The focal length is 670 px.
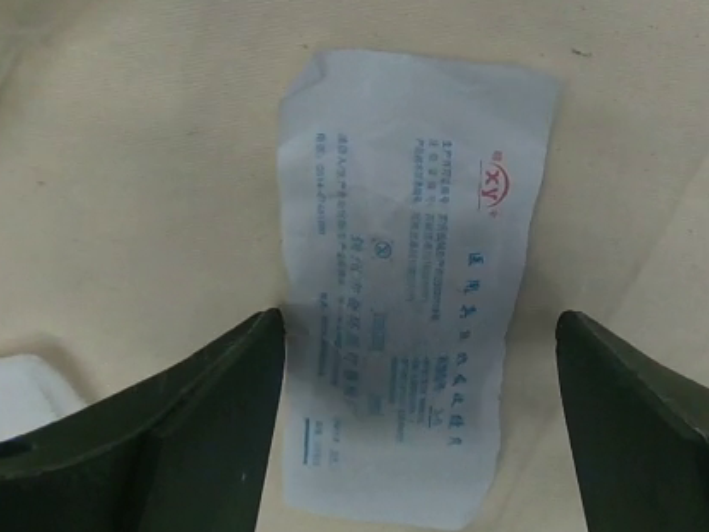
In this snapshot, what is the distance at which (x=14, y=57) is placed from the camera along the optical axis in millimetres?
137

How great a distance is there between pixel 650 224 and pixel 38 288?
0.455 ft

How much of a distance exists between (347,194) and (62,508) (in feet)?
0.300

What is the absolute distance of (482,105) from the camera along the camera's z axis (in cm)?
13.2

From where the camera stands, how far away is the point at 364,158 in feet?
0.457

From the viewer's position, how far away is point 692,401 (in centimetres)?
8.9

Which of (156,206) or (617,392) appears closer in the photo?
(617,392)

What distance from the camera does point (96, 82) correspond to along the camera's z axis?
0.139 metres

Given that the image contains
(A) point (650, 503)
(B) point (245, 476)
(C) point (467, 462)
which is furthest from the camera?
(C) point (467, 462)

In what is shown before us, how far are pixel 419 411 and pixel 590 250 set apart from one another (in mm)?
57

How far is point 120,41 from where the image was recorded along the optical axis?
5.29 inches

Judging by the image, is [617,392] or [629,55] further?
[629,55]

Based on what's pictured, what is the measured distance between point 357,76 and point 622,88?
5.2 cm

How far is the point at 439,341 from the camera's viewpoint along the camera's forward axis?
0.513ft

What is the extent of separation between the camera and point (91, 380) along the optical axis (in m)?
0.173

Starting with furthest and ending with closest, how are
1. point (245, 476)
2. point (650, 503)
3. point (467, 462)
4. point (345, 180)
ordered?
point (467, 462) > point (345, 180) > point (245, 476) > point (650, 503)

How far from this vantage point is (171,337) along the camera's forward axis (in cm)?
16.5

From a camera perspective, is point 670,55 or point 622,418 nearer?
point 622,418

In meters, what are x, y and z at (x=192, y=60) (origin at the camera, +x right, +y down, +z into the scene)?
(-0.032, -0.040, 0.134)

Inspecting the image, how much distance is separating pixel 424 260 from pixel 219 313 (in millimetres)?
50

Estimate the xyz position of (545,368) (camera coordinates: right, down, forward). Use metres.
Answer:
(0.046, 0.025, 0.158)

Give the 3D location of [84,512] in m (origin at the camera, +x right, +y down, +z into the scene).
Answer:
(-0.026, 0.023, 0.067)

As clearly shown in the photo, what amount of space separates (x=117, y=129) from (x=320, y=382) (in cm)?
7.2
